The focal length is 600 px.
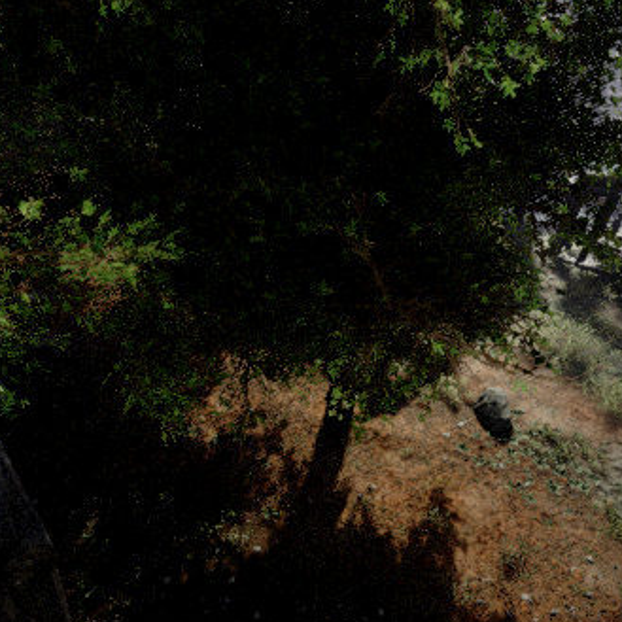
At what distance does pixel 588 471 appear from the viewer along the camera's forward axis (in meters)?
10.6

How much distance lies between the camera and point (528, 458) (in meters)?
10.8

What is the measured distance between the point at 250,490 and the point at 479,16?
24.7ft

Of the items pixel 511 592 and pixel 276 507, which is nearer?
pixel 511 592

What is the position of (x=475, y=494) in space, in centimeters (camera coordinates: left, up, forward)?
(-276, -303, 999)

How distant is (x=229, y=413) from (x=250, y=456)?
1.20m

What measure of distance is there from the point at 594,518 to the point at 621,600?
4.73 ft

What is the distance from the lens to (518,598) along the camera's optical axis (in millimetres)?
8357

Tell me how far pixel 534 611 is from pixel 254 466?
4700 millimetres

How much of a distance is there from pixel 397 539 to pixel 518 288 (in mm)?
5785

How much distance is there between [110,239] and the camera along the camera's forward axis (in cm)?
375

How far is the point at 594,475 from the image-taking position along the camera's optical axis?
1053cm

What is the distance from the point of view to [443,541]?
9111 mm

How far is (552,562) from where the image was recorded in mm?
8878

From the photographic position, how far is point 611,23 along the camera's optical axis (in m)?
7.12

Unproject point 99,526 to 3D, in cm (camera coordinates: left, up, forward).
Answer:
(298, -306, 887)

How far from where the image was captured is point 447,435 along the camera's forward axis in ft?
36.7

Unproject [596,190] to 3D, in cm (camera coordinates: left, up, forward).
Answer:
(-872, 368, 1785)

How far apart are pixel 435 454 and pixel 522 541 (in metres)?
2.10
